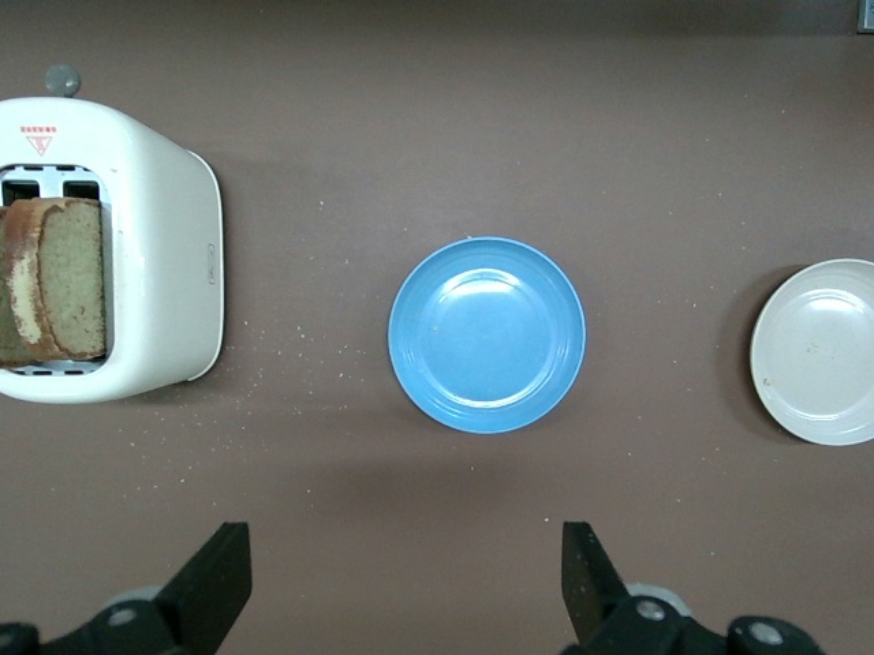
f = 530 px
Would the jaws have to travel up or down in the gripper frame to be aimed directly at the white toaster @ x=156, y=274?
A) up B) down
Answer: A
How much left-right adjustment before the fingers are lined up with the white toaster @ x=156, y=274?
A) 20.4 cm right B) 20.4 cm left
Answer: B
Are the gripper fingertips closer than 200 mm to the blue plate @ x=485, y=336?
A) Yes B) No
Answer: B
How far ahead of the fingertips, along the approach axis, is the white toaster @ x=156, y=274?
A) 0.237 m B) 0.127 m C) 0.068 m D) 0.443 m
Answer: A
